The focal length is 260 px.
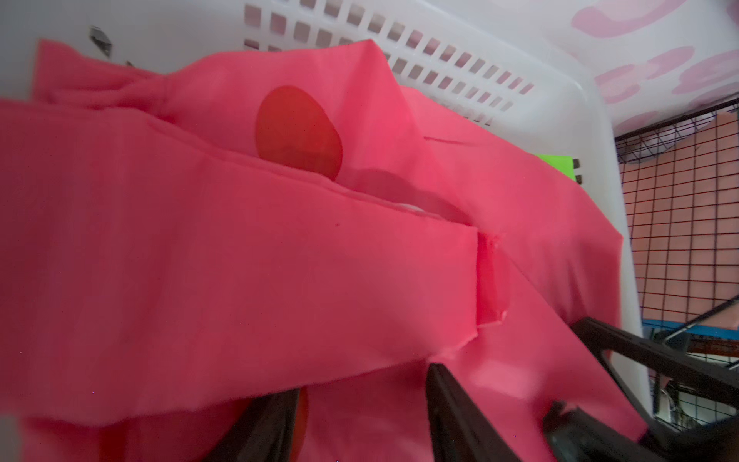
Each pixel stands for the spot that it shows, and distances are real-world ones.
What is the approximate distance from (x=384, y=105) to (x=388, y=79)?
0.014 meters

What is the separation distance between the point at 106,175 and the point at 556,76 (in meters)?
0.223

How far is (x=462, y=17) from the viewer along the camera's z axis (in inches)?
5.06

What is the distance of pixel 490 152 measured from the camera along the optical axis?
14.1 centimetres

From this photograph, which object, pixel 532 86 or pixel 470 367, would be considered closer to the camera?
pixel 470 367

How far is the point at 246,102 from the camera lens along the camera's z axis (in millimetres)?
103

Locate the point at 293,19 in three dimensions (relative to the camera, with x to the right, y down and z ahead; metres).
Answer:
(-0.032, -0.091, 0.120)

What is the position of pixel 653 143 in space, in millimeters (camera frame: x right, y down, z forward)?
(345, -96, 305)

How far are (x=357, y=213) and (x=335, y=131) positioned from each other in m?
0.041

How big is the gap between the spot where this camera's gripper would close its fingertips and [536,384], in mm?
82

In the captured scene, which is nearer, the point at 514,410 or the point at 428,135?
the point at 514,410

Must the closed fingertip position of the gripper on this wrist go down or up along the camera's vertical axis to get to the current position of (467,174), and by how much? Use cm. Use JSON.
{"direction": "up", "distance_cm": 7.7}

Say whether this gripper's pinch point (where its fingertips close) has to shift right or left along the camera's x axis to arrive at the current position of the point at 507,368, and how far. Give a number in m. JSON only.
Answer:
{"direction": "right", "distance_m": 0.064}

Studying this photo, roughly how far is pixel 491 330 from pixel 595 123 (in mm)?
134

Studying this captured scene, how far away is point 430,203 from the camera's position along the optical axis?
0.412ft

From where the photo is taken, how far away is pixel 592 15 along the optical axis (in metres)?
0.165

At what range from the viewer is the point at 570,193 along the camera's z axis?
14.3cm

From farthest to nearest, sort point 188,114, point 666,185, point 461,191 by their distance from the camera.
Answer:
point 666,185 > point 461,191 > point 188,114

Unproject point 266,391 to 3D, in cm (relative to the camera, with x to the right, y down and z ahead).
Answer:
(-2.9, 4.6, 7.9)

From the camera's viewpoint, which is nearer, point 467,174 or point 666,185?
point 467,174

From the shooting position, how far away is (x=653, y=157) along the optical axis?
306 mm

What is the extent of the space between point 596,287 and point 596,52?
171 mm

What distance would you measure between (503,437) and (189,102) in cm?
17.1

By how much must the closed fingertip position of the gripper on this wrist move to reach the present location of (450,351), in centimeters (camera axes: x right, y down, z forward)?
(3.6, -0.3, 1.2)

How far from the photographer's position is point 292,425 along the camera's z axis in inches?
3.17

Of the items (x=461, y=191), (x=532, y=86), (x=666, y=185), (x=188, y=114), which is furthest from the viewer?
(x=666, y=185)

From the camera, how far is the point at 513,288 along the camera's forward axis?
0.386ft
